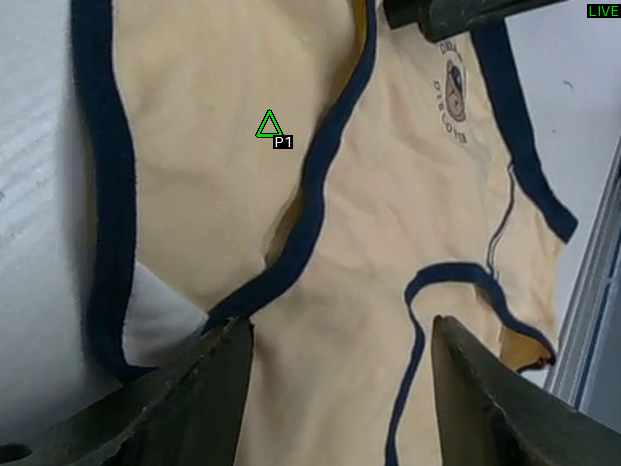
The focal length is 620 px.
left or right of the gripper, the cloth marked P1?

Left

